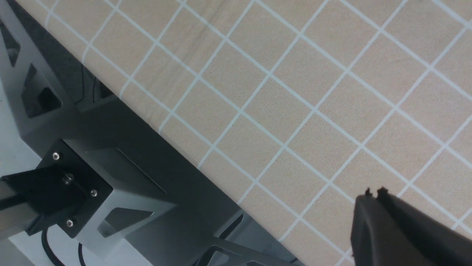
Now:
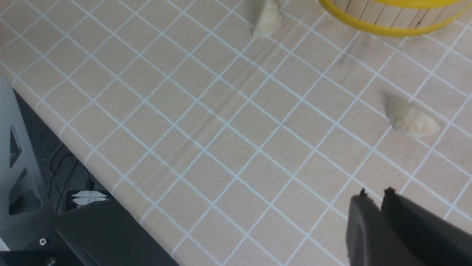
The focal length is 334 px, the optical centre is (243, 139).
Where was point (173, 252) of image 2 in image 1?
[199, 165]
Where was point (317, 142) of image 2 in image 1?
[384, 18]
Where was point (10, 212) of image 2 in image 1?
[28, 115]
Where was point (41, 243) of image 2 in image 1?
[54, 158]
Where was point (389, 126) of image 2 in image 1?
out of view
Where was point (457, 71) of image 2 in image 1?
out of view
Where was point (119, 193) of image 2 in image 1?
[128, 98]
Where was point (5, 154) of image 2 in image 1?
[2, 52]
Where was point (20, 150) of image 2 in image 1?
[19, 45]
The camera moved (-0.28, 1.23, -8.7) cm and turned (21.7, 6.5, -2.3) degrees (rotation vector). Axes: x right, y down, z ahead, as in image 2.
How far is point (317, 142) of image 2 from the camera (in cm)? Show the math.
In image 1: (384, 18)
Lens distortion: small
Without the rotation = (384, 18) rotated by (-21.7, -6.5, 2.3) degrees = (336, 156)
Disparity in x = 336 - 317 = 19 px
Pixels from centre = 336 - 243 = 93 px
Depth = (focal length × move right - pixels from centre × move ahead) / disparity = (334 × (-0.28) - 93 × (-8.7)) / 19 = (-93.52 - (-809.1)) / 19 = 715.58 / 19 = 37.7 cm
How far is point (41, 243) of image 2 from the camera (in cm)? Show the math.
In image 1: (54, 158)
Lens distortion: small
Without the rotation = (54, 158) rotated by (-21.7, -6.5, 2.3) degrees = (-27, 292)
Disparity in x = -27 - 41 = -68 px
Pixels from centre = -27 - 243 = -270 px
Depth = (focal length × move right - pixels from centre × move ahead) / disparity = (334 × (-0.28) - (-270) × (-8.7)) / (-68) = (-93.52 - 2349) / (-68) = -2442.52 / (-68) = 35.9 cm
